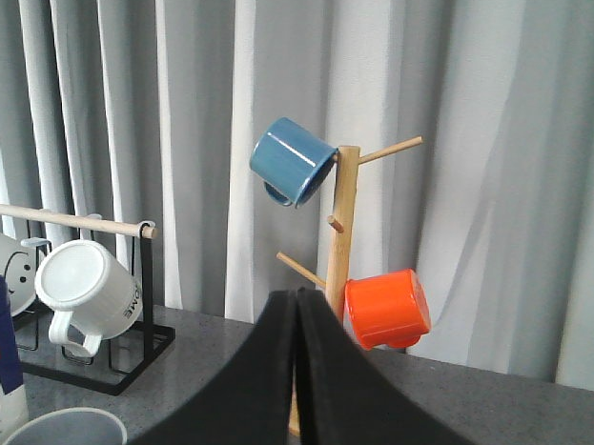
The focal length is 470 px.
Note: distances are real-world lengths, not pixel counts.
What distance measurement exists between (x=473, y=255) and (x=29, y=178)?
2.268 ft

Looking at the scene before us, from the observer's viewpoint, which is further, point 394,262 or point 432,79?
point 394,262

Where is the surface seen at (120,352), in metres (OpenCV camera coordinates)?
(-0.222, 0.163, 0.598)

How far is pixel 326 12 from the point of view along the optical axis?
58.6 cm

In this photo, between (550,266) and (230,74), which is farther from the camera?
(230,74)

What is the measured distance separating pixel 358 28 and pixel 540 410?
0.49 meters

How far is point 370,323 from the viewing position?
0.47 meters

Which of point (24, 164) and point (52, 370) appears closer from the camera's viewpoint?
point (52, 370)

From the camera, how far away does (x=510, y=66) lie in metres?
0.51

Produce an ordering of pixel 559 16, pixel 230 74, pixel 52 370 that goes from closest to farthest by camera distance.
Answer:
pixel 559 16
pixel 52 370
pixel 230 74

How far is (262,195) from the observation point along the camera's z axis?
2.166 feet

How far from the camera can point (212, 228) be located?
71.9 cm

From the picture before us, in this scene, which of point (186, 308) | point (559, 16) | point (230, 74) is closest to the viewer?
point (559, 16)

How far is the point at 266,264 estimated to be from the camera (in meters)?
0.70

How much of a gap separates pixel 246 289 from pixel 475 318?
31.4 centimetres

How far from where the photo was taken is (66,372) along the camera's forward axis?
55.5 centimetres

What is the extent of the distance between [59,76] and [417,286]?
1.851 ft

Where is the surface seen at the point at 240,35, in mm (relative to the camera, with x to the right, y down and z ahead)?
(-70, -233, 583)

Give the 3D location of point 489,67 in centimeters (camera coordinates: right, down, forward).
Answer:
(21.0, -17.0, 51.3)

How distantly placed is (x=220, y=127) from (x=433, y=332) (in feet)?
1.33

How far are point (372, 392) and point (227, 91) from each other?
24.49 inches

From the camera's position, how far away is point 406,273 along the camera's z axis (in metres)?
0.48

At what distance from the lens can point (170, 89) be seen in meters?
0.63
